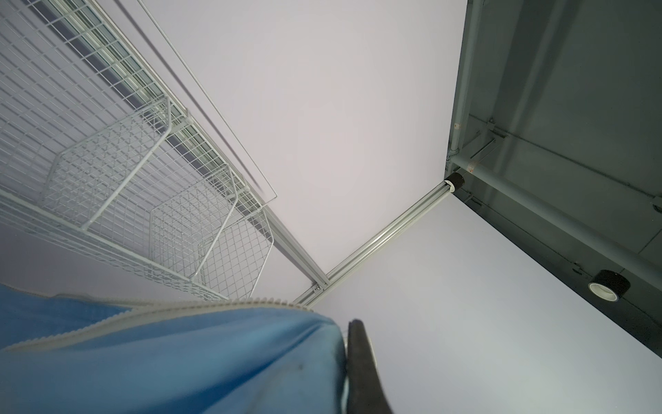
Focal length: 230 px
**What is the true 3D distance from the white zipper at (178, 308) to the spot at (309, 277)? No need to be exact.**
I get 67cm.

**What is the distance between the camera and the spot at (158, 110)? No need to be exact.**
The spot at (158, 110) sits about 27cm away.

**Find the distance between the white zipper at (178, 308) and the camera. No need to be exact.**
9cm, roughly.

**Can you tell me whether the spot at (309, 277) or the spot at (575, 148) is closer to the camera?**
That's the spot at (309, 277).

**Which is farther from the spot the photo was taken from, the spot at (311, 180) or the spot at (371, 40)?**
My answer is the spot at (311, 180).

